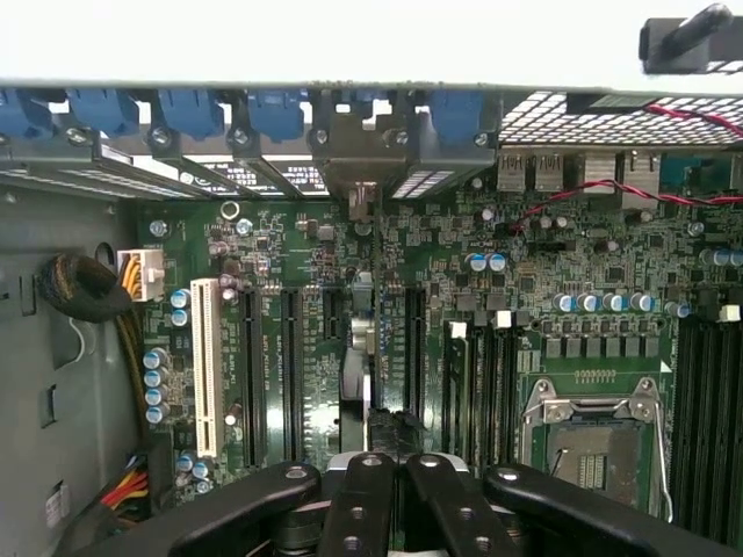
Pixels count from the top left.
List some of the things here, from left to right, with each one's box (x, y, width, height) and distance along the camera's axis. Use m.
1. black cable bundle: [39, 254, 93, 69], 0.169 m
2. blue plastic clip: [67, 88, 72, 50], 0.103 m
3. white power connector: [117, 249, 48, 53], 0.206 m
4. green motherboard: [138, 176, 605, 342], 0.230 m
5. blue capacitor: [143, 347, 26, 22], 0.222 m
6. blue capacitor: [143, 367, 25, 21], 0.222 m
7. blue capacitor: [145, 385, 22, 21], 0.222 m
8. blue capacitor: [145, 403, 24, 22], 0.223 m
9. blue plastic clip: [158, 89, 66, 51], 0.103 m
10. white pci slot: [190, 278, 34, 180], 0.214 m
11. black memory slot: [238, 289, 29, 177], 0.231 m
12. blue plastic clip: [247, 89, 57, 54], 0.104 m
13. black memory slot: [281, 289, 22, 172], 0.226 m
14. black memory slot: [323, 288, 21, 52], 0.227 m
15. black memory slot: [404, 288, 22, 132], 0.229 m
16. blue plastic clip: [428, 91, 55, 54], 0.104 m
17. blue capacitor: [488, 253, 18, 20], 0.221 m
18. black memory slot: [496, 330, 24, 133], 0.228 m
19. black expansion slot: [671, 318, 72, 229], 0.241 m

